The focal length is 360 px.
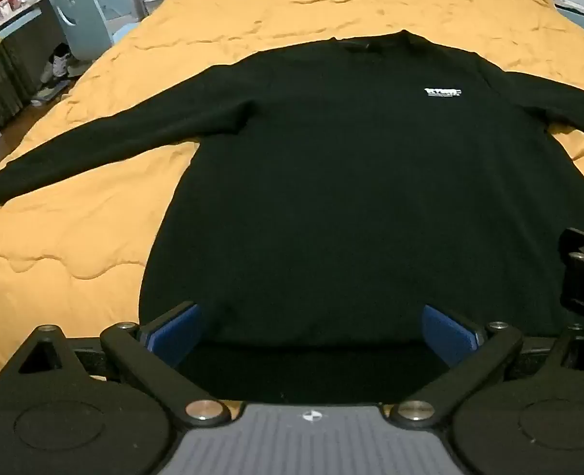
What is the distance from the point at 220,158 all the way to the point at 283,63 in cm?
30.1

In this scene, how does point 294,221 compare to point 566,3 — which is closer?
point 294,221

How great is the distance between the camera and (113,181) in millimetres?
506

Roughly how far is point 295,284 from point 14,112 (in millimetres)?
2959

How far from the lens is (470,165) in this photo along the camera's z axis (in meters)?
0.453

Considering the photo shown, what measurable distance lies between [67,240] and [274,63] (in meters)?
0.504

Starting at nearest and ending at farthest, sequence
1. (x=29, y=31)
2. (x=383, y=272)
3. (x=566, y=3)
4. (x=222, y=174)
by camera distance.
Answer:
1. (x=383, y=272)
2. (x=222, y=174)
3. (x=566, y=3)
4. (x=29, y=31)

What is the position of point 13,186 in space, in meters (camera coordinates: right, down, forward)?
(-0.519, -0.082, 0.517)

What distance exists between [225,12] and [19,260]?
0.948 meters

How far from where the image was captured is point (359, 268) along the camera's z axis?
37.0cm

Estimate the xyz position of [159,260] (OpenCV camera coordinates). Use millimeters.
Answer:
(-148, 27, 384)

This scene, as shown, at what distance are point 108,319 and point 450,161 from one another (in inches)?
18.90

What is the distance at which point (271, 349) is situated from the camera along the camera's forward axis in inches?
12.73

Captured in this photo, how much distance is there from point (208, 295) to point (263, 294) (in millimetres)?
56

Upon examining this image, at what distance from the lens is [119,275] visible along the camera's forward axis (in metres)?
0.398

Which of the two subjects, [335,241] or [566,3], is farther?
[566,3]

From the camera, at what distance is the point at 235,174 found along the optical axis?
47.5cm

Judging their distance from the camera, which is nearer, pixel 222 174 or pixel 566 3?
pixel 222 174

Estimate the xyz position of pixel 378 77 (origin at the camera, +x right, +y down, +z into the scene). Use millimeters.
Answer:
(162, -300, 620)

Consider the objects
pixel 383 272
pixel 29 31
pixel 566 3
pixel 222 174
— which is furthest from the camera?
pixel 29 31

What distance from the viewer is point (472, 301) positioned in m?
0.331

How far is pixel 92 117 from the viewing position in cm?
63.6

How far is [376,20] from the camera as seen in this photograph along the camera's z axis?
0.852 m
